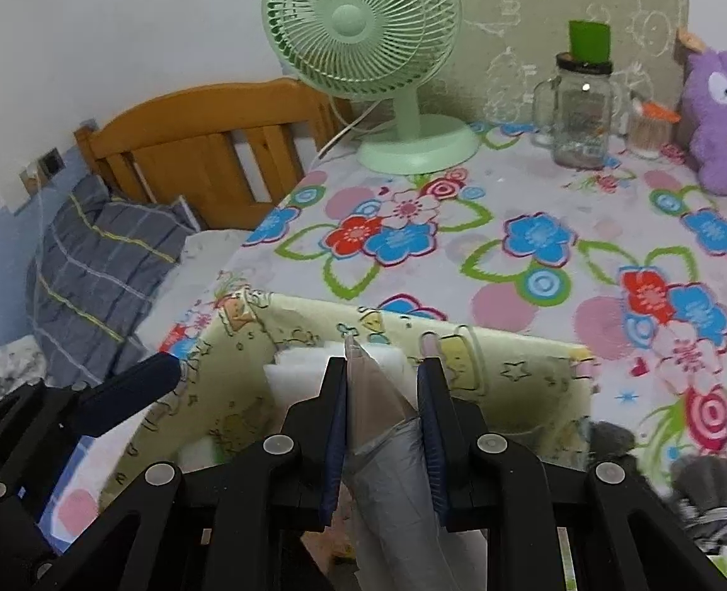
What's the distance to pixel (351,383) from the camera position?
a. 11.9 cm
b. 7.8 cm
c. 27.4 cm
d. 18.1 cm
a
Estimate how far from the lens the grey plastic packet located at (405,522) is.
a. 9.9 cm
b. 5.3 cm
a
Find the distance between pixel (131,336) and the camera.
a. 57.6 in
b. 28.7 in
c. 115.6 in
b
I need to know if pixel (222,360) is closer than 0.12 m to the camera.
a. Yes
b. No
b
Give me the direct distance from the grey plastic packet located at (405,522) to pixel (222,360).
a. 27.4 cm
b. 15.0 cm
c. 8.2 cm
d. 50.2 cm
b
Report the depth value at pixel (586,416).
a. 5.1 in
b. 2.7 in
a
